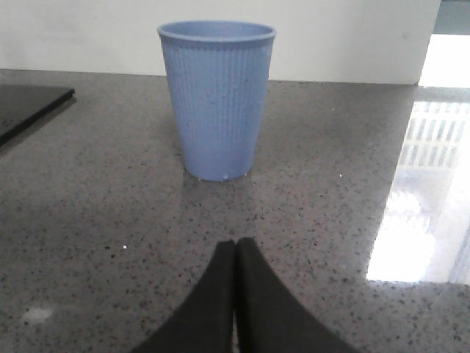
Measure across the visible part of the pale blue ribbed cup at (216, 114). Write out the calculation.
Physical span: about 12.7 cm
Opposite edges: (216, 20), (216, 181)
Apparent span = 181 - 20 = 161 px
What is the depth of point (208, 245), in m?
0.216
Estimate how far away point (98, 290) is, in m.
0.185
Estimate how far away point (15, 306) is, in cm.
17.6
